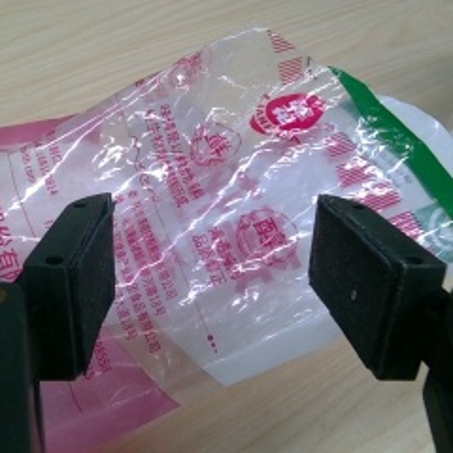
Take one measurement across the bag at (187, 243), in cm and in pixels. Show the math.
Actual size ≈ 10.8 cm
Opposite edges: (138, 84), (230, 383)
Size in pixels = √((230 − 138)² + (383 − 84)²) = 313 px
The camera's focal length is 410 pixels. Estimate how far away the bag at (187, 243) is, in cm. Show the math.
Depth = focal length × actual size / size in pixels = 410 × 10.8 / 313 = 14.1 cm
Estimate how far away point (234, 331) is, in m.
0.121
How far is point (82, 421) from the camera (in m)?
0.120
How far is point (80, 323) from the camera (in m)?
0.077
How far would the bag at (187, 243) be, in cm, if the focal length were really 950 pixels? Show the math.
Depth = focal length × actual size / size in pixels = 950 × 10.8 / 313 = 32.8 cm
